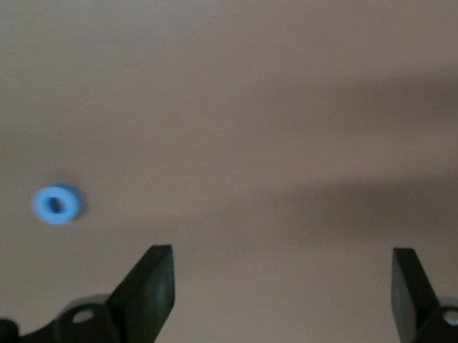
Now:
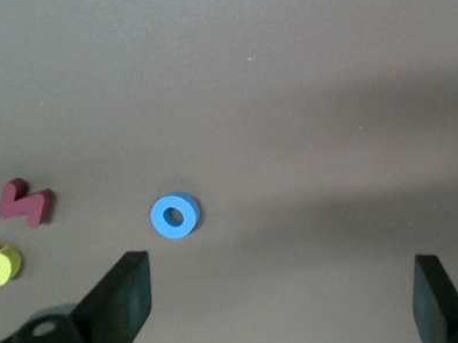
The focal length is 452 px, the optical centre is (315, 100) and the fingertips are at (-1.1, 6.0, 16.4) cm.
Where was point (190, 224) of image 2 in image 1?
[73, 212]
